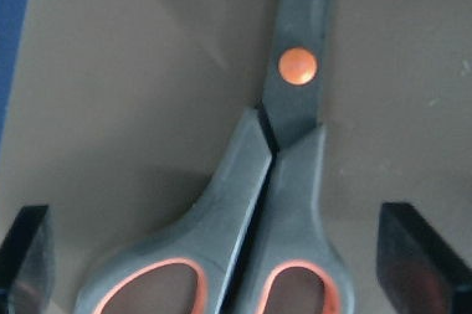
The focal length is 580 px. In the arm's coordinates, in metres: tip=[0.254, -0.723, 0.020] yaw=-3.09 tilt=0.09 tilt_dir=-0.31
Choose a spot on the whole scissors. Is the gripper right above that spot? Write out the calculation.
Whole scissors: at (276, 147)
Going straight down, the gripper lands at: (216, 211)
Offset right in the image ~ 0.017 m
Offset up in the image ~ 0.017 m
Image right, in the arm's axes = (cos(yaw), sin(yaw)) = (cos(-3.09), sin(-3.09)) = (-0.999, -0.052)
Image up, in the arm's axes = (-sin(yaw), cos(yaw)) = (0.052, -0.999)
Move = offset right * image right + offset up * image up = 0.017 * (-0.999, -0.052) + 0.017 * (0.052, -0.999) = (-0.016, -0.018) m
Goal = tip + move = (0.254, -0.723) + (-0.016, -0.018) = (0.238, -0.741) m
Length of the move = sqrt((-0.016)**2 + (-0.018)**2) = 0.024 m
Lined up (within 0.02 m)? 0.024 >= 0.02, so no
